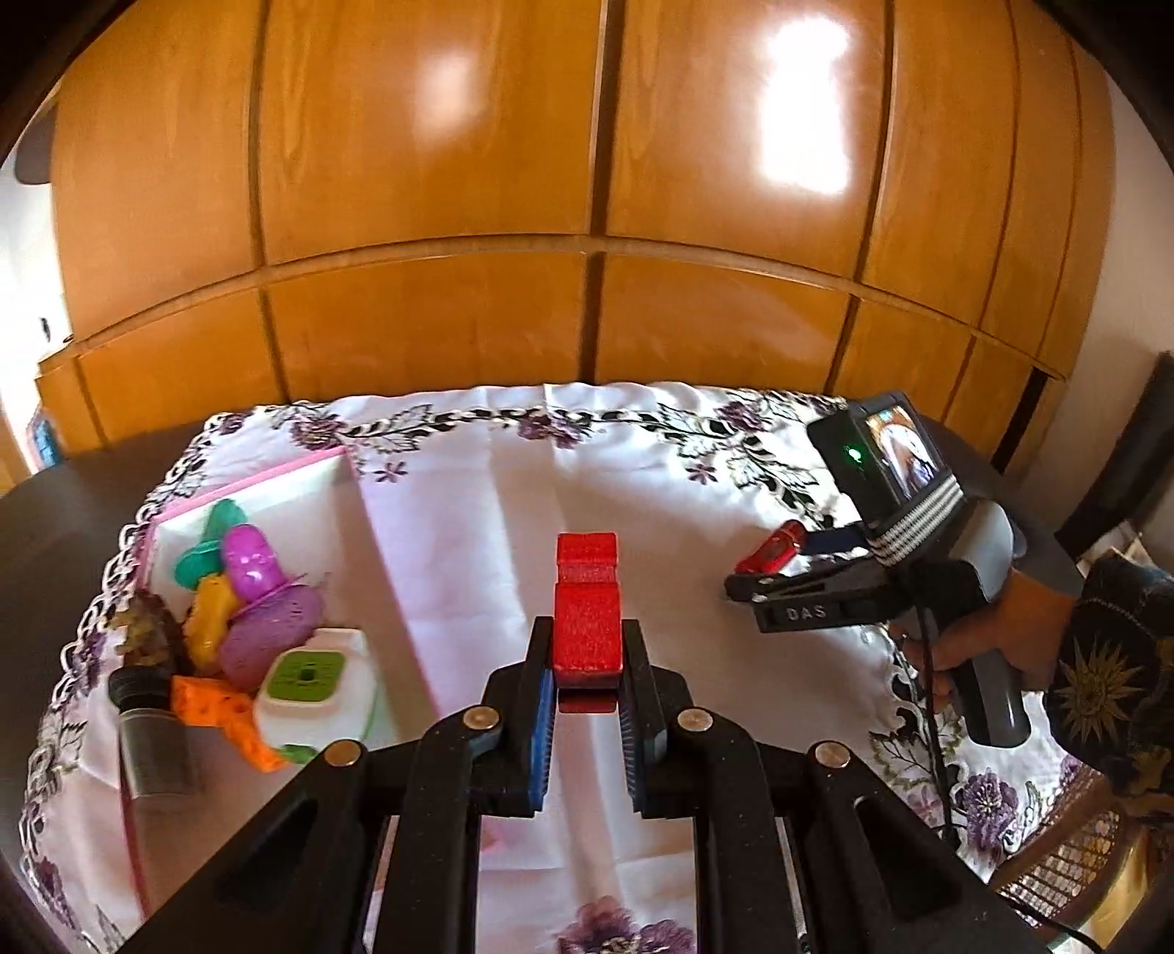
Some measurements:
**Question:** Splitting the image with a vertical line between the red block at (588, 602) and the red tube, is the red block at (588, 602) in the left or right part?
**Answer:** left

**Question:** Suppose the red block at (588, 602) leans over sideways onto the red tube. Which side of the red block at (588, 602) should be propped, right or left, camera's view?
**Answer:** right

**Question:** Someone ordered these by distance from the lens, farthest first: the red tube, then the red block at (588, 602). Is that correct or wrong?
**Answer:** correct

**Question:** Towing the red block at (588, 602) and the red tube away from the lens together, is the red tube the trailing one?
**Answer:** no

